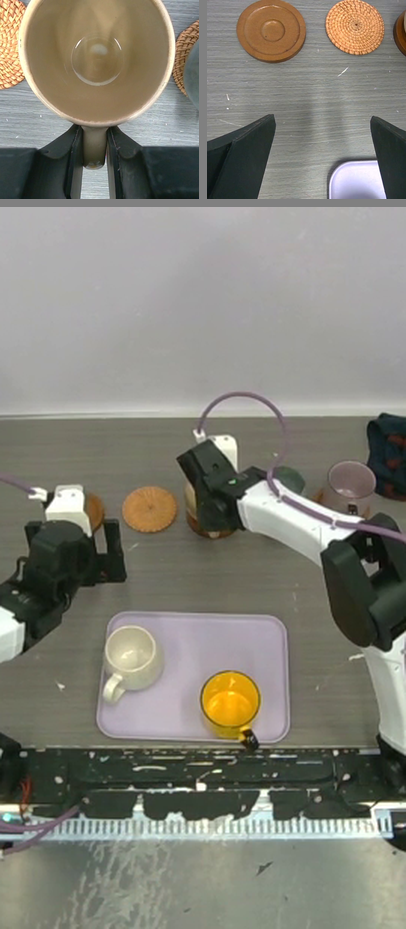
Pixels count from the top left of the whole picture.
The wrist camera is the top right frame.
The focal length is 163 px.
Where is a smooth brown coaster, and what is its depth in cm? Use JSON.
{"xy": [271, 29], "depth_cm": 26.6}
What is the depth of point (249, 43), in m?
0.253
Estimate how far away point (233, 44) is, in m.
0.260
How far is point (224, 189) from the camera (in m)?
0.076
